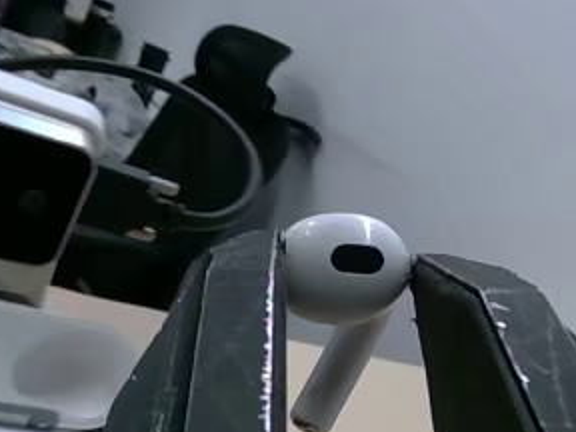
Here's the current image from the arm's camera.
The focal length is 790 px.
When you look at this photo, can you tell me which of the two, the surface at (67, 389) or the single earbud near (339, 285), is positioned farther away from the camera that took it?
The surface at (67, 389)
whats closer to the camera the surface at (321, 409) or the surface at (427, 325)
The surface at (427, 325)
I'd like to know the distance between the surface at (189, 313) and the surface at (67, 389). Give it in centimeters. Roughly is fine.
11 cm
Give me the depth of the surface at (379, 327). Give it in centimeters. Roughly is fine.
12 cm
